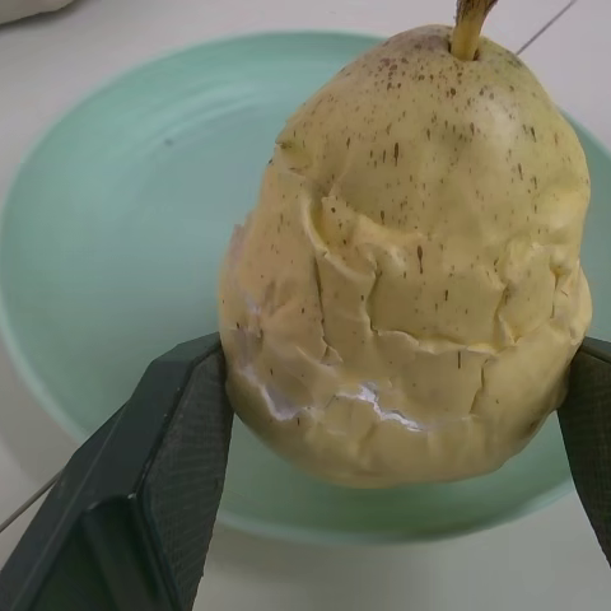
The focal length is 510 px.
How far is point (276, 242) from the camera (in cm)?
7.6
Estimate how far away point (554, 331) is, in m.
0.081
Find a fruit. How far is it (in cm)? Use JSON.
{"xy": [410, 255], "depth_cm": 6.9}
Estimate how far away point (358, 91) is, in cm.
7.2
